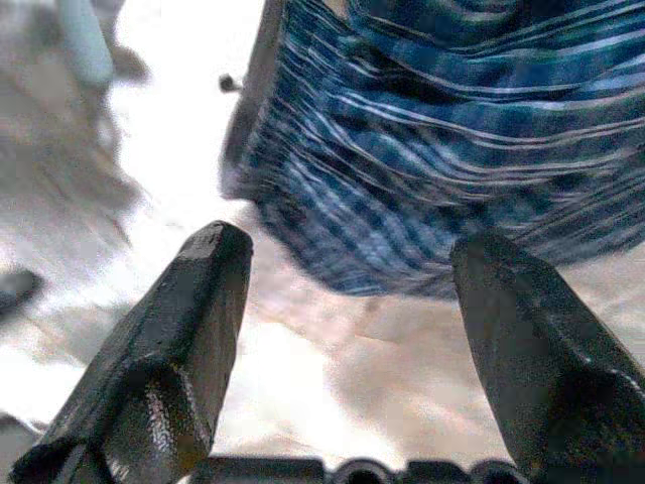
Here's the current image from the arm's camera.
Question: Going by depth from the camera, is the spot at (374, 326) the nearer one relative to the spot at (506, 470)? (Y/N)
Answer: N.

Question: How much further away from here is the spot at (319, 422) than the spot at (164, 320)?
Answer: Something like 68.5 centimeters.

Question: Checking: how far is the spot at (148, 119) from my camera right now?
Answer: I'd estimate 84.6 centimeters.

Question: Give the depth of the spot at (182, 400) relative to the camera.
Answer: 6.0 centimeters.

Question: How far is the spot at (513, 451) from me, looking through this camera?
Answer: Depth: 7.2 centimeters.

